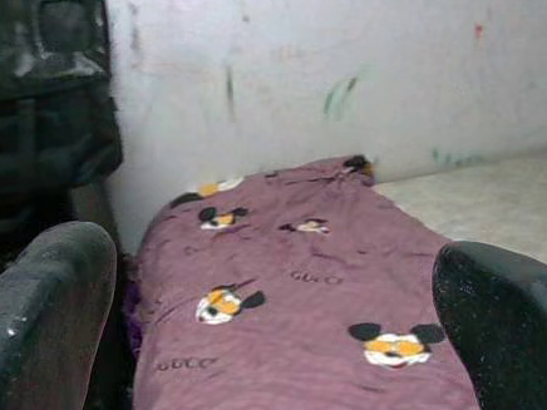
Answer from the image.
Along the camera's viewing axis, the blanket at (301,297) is 34.6 inches out.
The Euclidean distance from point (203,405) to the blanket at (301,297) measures 11.0 inches.
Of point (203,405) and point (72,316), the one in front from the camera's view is point (72,316).
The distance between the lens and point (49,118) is 36.9 inches.
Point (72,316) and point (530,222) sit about 45.8 inches from each other.
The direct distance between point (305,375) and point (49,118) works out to 25.9 inches.
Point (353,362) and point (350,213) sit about 21.5 inches from each other.
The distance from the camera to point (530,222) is 43.0 inches.
